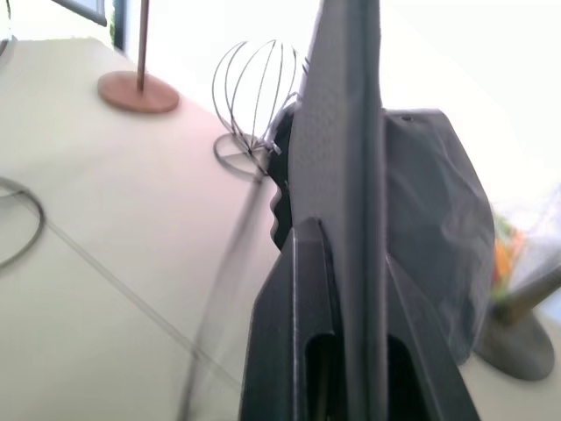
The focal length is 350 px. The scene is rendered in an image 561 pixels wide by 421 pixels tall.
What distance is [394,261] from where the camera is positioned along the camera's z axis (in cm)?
7.2

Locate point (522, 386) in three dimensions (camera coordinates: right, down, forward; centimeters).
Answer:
(29.5, 21.1, 40.9)

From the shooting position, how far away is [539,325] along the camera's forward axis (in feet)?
1.568

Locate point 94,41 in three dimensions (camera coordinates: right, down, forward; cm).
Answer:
(-42.9, -39.8, 80.6)

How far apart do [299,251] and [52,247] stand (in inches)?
14.40

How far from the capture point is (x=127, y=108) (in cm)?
61.3

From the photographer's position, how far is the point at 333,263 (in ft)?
0.237

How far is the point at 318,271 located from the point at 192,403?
270mm

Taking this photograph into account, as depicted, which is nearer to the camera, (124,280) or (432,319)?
(432,319)

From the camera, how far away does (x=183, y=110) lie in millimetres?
678

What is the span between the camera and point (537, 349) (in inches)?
17.52

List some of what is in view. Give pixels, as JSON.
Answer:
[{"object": "brim", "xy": [351, 158]}]

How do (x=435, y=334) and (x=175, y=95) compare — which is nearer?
(x=435, y=334)

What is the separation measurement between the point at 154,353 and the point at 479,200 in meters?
0.281

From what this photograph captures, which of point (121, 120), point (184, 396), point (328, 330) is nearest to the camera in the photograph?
point (328, 330)

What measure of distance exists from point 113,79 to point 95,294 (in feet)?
1.652

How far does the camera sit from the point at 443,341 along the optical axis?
6.4 centimetres

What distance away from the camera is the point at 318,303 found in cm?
6.4
